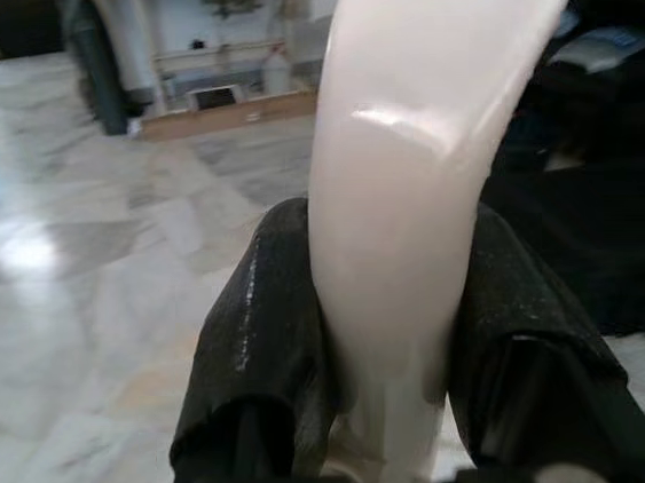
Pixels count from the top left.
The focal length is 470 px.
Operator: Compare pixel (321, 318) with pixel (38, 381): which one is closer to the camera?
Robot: Pixel (321, 318)
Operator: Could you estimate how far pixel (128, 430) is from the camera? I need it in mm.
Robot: 894 millimetres
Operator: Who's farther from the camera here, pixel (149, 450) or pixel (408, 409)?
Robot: Pixel (149, 450)
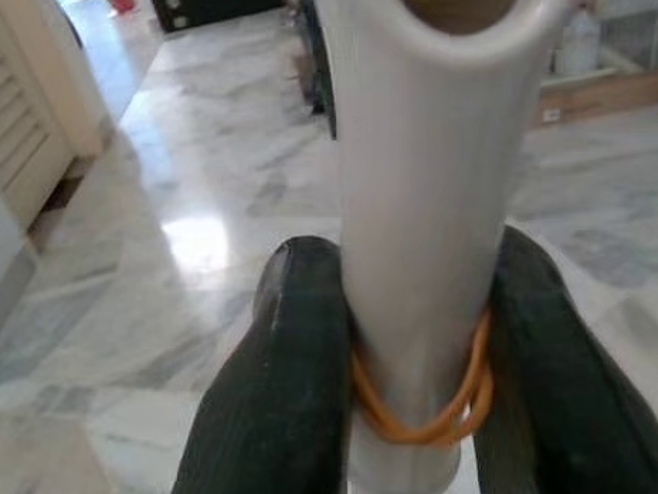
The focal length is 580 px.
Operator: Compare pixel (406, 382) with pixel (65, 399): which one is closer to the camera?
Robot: Pixel (406, 382)
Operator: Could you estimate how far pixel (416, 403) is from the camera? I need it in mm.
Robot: 80 millimetres
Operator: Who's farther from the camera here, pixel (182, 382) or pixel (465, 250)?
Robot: Pixel (182, 382)
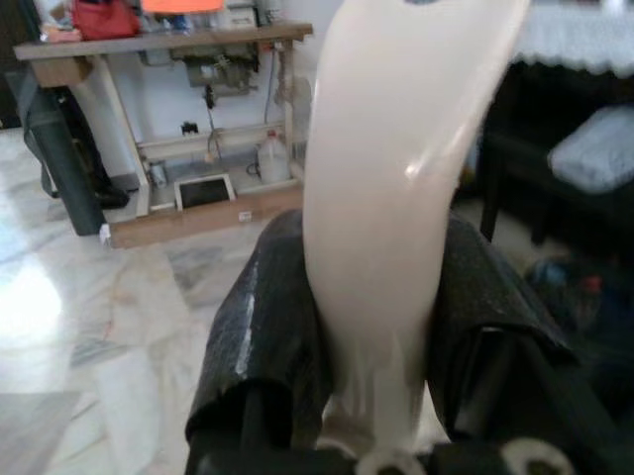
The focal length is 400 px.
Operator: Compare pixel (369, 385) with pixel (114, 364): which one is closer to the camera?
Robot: Pixel (369, 385)
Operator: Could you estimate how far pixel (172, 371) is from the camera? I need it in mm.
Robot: 1000 millimetres
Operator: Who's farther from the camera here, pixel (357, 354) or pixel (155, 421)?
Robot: Pixel (155, 421)
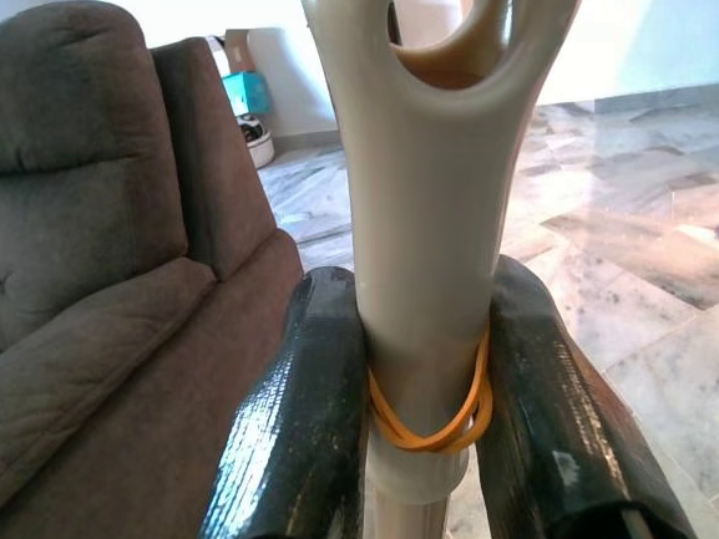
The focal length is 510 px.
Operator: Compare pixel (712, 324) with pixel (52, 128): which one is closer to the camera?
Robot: Pixel (52, 128)
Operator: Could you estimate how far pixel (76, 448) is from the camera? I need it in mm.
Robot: 628 millimetres
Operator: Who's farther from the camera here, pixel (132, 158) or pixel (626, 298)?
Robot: Pixel (626, 298)
